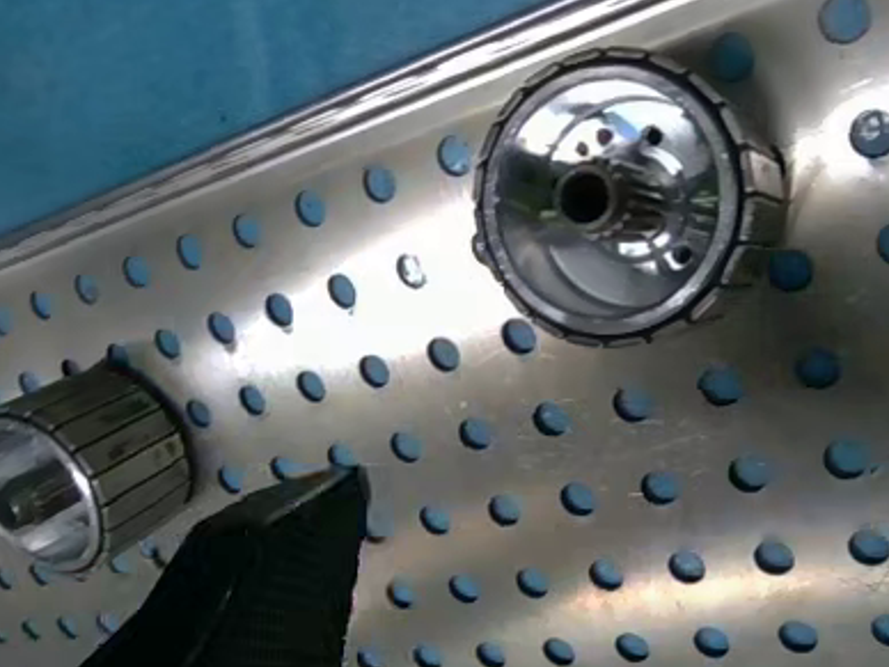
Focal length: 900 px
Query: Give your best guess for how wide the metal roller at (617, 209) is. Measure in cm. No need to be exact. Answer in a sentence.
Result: The real width of the metal roller at (617, 209) is roughly 5 cm.
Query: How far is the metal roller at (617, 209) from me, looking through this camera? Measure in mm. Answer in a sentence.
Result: From the lens, the metal roller at (617, 209) is about 141 mm away.
